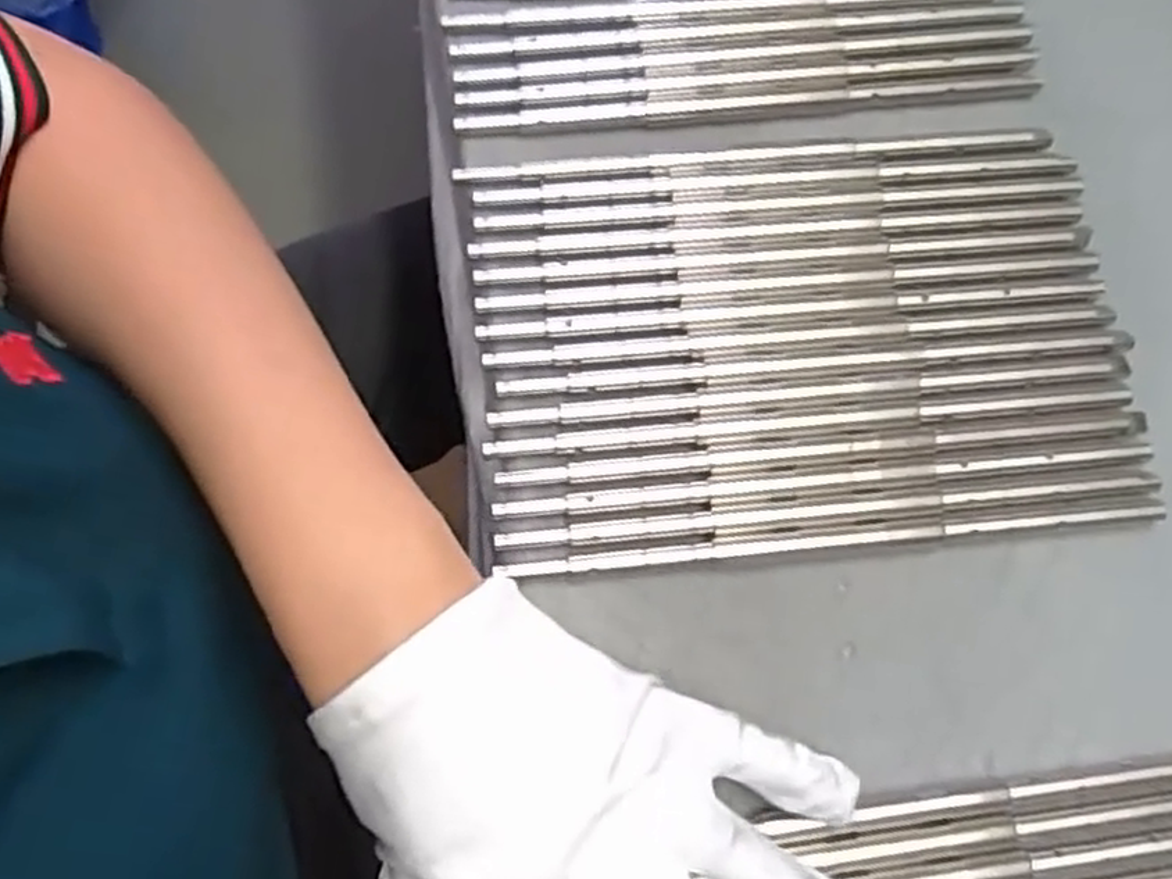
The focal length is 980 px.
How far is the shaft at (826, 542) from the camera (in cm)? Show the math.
Endpoints: (496, 546), (1155, 521)
Real size: about 20.9 cm
Size in pixels = sqrt((1155 - 496)^2 + (546 - 521)^2) = 659 px
Distance = focal length * real size / size in pixels = 980 * 20.9 / 659 = 31.1 cm
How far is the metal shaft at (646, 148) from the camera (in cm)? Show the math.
Endpoints: (461, 159), (1042, 129)
Real size: about 20.7 cm
Size in pixels = sqrt((1042 - 461)^2 + (159 - 129)^2) = 582 px
Distance = focal length * real size / size in pixels = 980 * 20.7 / 582 = 34.9 cm
